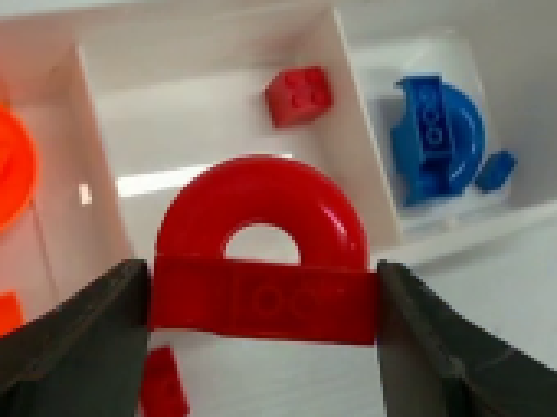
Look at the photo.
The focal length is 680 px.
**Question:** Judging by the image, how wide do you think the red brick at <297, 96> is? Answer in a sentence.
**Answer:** Side to side, the width of the red brick at <297, 96> is about 1.0 in.

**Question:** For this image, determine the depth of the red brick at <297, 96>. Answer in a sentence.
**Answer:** The estimated depth of the red brick at <297, 96> from the camera is 9.5 in.

